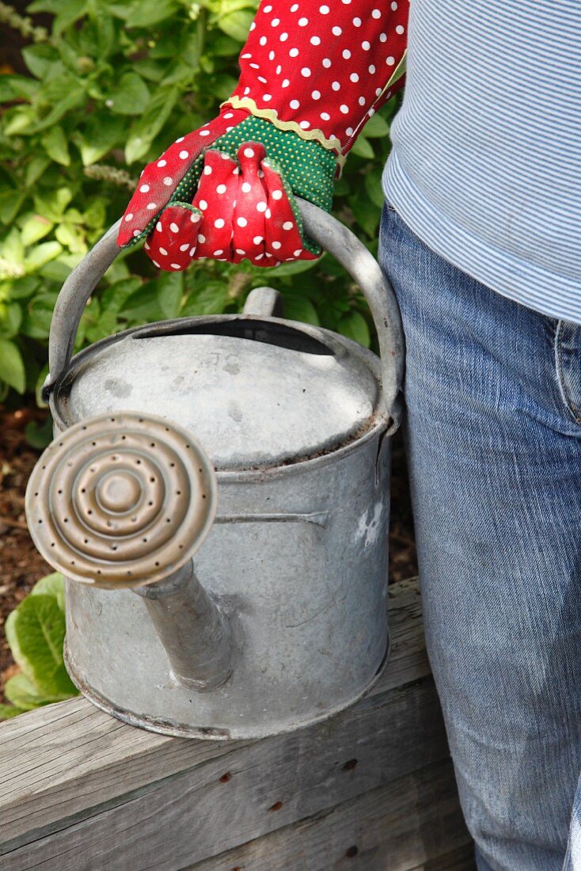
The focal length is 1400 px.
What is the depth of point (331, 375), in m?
1.035
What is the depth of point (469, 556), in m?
1.002
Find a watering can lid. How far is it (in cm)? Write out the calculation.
Pixel: (236, 386)
Endpoints: (71, 374), (377, 397)
Apparent size = sqrt((377 - 71)^2 + (397 - 374)^2) = 307 px
True size: about 22.1 cm
Distance from the camera = focal length * true size / apparent size = 1400 * 22.1 / 307 = 100.8 cm
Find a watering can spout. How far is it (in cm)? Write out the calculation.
Pixel: (136, 528)
Endpoints: (78, 426), (222, 682)
Apparent size = sqrt((222 - 78)^2 + (682 - 426)^2) = 294 px
True size: about 16.9 cm
Distance from the camera = focal length * true size / apparent size = 1400 * 16.9 / 294 = 80.5 cm
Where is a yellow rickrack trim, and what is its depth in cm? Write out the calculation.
Pixel: (286, 123)
Endpoints: (230, 97), (344, 157)
Apparent size = sqrt((344 - 230)^2 + (157 - 97)^2) = 129 px
True size: about 9.1 cm
Distance from the camera = focal length * true size / apparent size = 1400 * 9.1 / 129 = 98.8 cm
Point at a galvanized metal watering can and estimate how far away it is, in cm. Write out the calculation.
Pixel: (222, 497)
Endpoints: (205, 737), (301, 201)
Apparent size = sqrt((301 - 205)^2 + (737 - 201)^2) = 545 px
True size: about 39.0 cm
Distance from the camera = focal length * true size / apparent size = 1400 * 39.0 / 545 = 100.2 cm
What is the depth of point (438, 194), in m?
0.903
